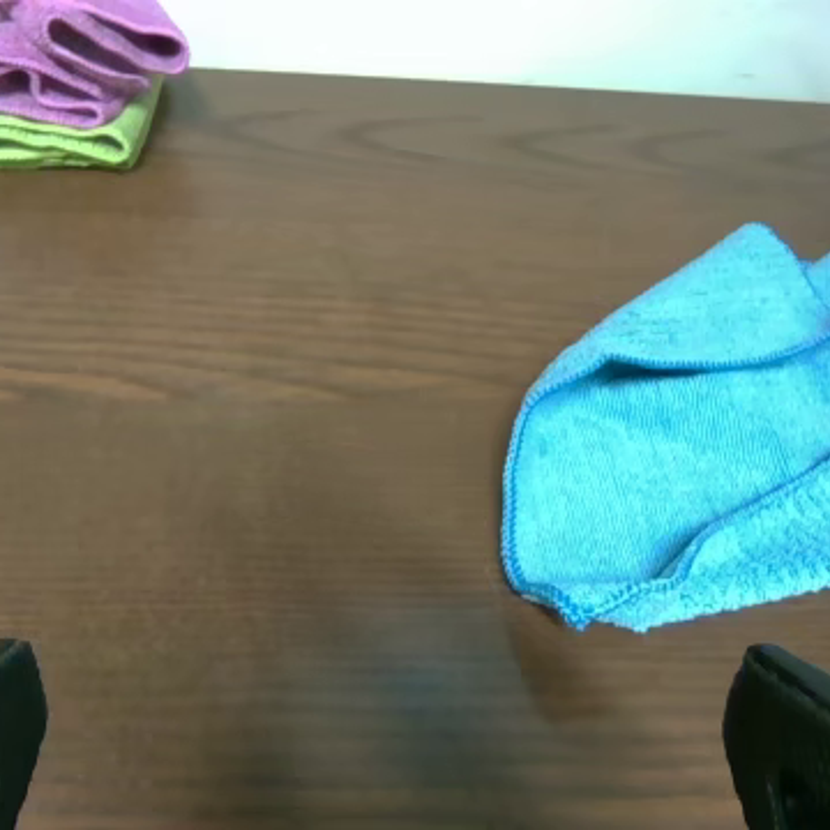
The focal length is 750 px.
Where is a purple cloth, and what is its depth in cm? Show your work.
Pixel: (114, 38)
Endpoints: (40, 47), (187, 47)
Size in pixels = 187 - 40 = 147 px
True size ≈ 8.2 cm
Depth = focal length × true size / size in pixels = 750 × 8.2 / 147 = 41.8 cm
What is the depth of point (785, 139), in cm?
55.8
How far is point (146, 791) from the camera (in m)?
0.21
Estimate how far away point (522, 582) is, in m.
0.26
